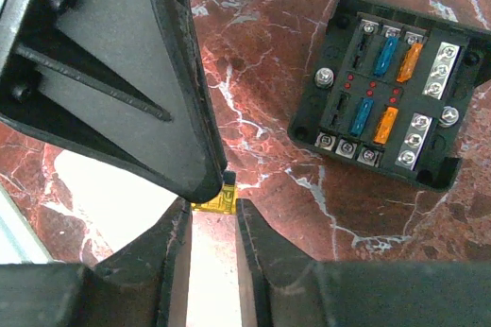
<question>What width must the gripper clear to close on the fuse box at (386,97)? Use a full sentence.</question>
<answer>Side to side, the width of the fuse box at (386,97) is about 0.084 metres.</answer>
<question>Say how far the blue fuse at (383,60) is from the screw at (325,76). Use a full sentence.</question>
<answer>Between the blue fuse at (383,60) and the screw at (325,76), the distance is 0.031 metres.</answer>
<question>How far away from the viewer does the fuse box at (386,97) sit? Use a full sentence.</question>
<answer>Seen from the camera, the fuse box at (386,97) lies at a depth of 0.198 metres.</answer>
